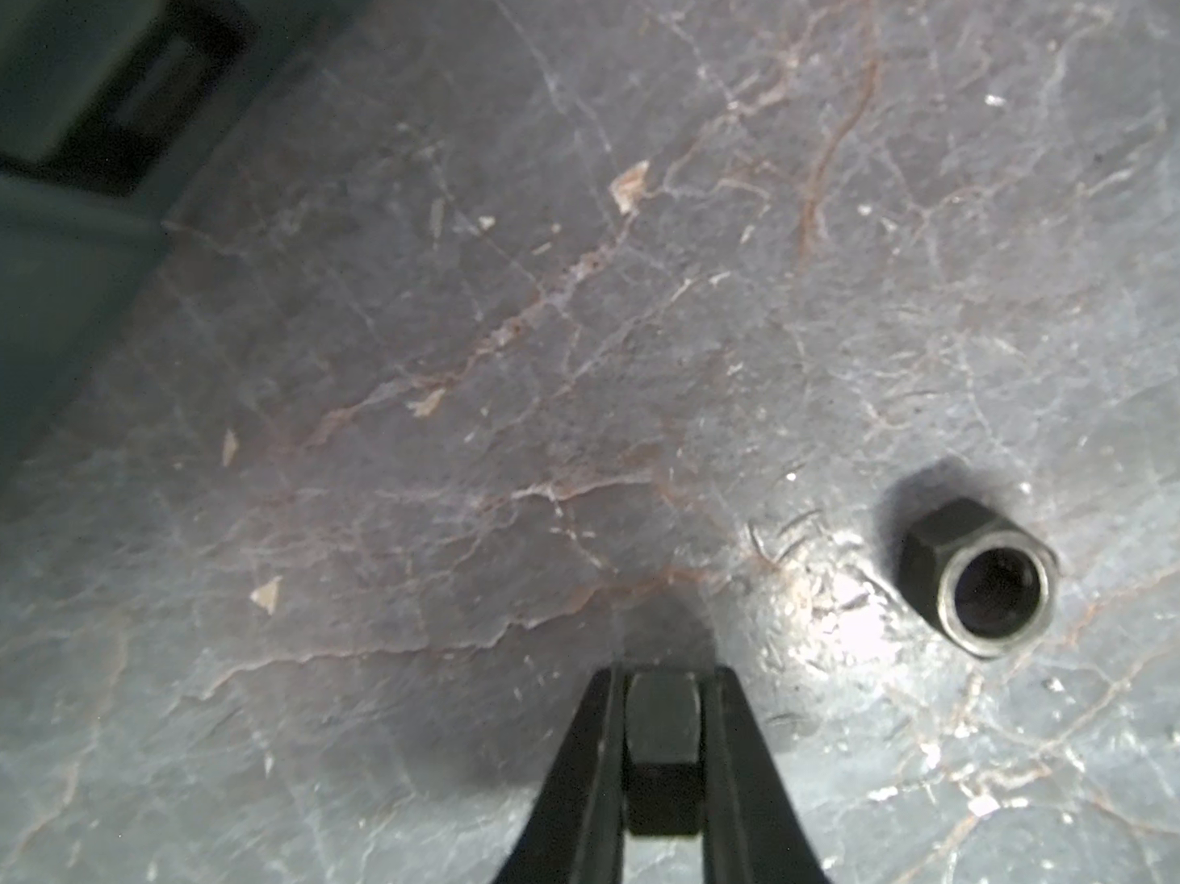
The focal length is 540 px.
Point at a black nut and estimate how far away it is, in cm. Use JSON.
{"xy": [975, 573], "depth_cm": 9.3}
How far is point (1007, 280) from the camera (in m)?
0.09
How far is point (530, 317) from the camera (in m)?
0.09
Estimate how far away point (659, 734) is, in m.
0.08
